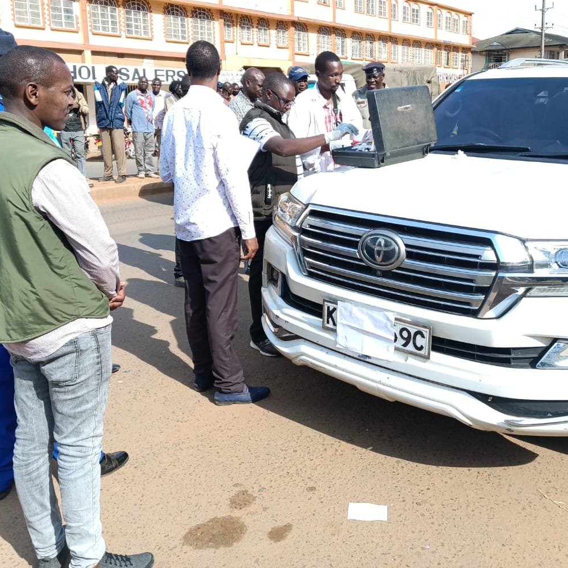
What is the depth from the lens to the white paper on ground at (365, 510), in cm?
275.0
